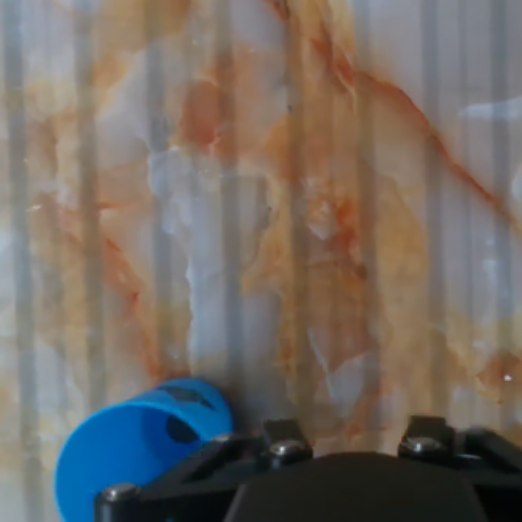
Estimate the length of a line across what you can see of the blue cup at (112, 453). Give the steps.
Actual size: about 9.3 cm
Endpoints: (55, 490), (215, 388)
Size in pixels = sqrt((215 - 55)^2 + (490 - 388)^2) = 190 px
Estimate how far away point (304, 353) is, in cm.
41.4
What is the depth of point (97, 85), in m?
0.406
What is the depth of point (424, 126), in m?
0.412
